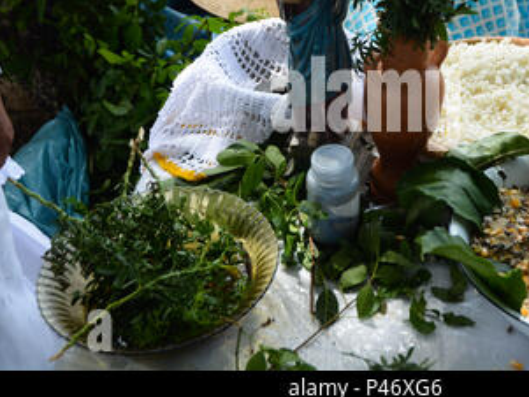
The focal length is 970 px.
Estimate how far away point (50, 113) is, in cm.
147.4
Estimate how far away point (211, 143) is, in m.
1.182
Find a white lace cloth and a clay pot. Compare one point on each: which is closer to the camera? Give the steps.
White lace cloth: at (220, 99), depth ~ 120.5 cm
Clay pot: at (405, 106), depth ~ 103.7 cm
Compare the depths: 103.7 < 120.5
Answer: clay pot
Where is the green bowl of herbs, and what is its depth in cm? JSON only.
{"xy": [157, 269], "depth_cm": 91.2}
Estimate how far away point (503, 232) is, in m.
0.993
